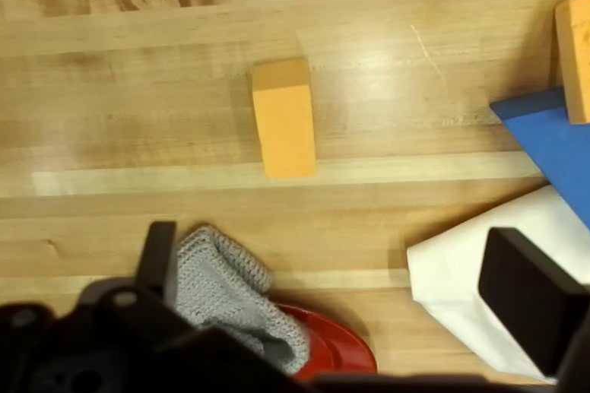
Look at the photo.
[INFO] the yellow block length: 81 mm
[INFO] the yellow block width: 38 mm
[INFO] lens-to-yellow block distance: 368 mm
